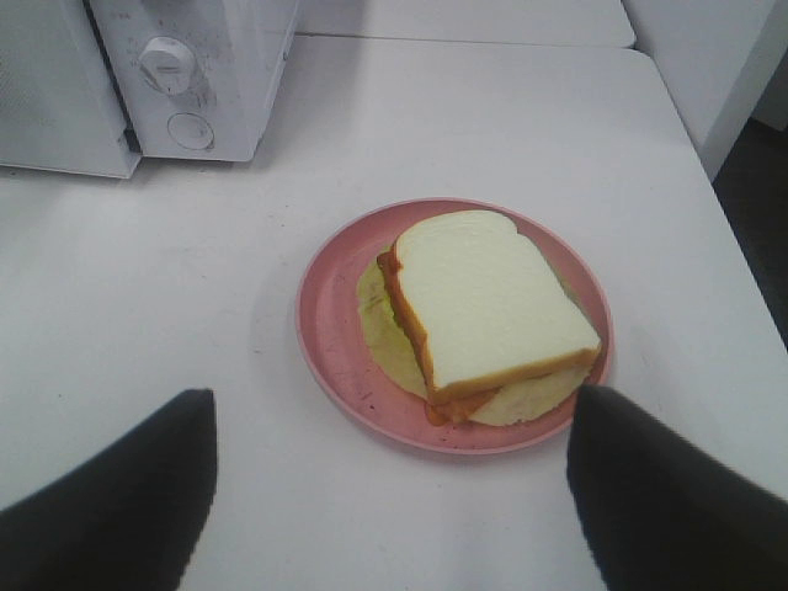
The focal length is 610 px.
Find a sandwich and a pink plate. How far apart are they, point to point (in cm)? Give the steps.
Sandwich: at (472, 325), depth: about 36.7 cm
Pink plate: at (340, 362), depth: about 40.2 cm
Gap across the image: about 8.6 cm
Depth gap = 40.2 - 36.7 = 3.5 cm
Total distance = sqrt(gap across the image^2 + depth gap^2) = sqrt(8.6^2 + 3.5^2) = 9.3 cm
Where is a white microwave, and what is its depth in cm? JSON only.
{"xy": [111, 83], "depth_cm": 47.6}
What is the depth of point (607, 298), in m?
0.454
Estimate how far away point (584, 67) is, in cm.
67.2
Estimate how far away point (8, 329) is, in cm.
42.4
